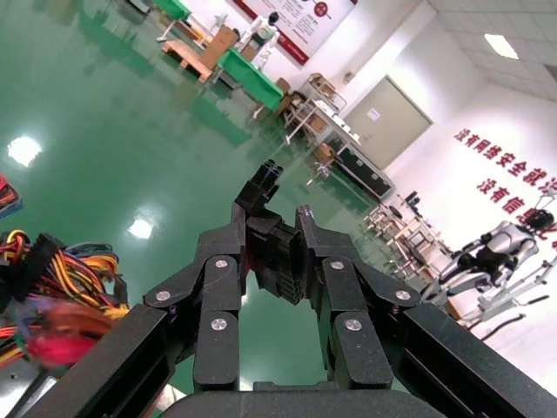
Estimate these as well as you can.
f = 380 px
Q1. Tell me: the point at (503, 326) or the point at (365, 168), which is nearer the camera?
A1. the point at (503, 326)

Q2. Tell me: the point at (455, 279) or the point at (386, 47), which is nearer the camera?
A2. the point at (455, 279)

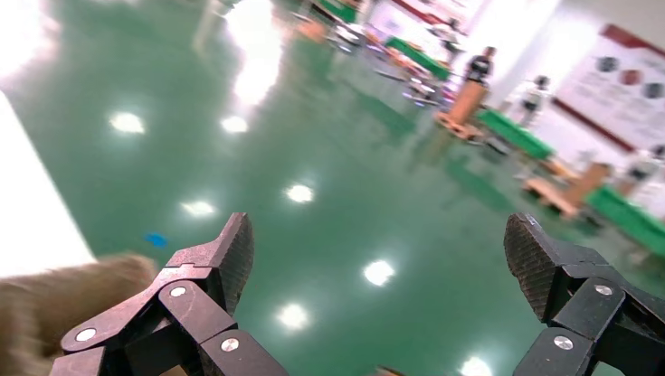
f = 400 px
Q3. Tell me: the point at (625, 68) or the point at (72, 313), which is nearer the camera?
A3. the point at (72, 313)

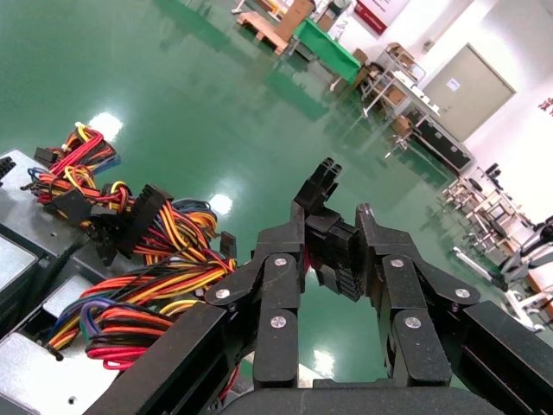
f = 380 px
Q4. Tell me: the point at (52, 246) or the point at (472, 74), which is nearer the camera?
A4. the point at (52, 246)

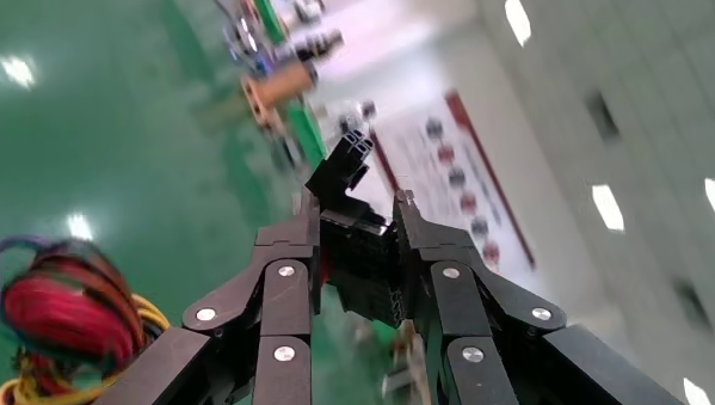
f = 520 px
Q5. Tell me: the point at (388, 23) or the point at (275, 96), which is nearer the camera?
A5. the point at (275, 96)

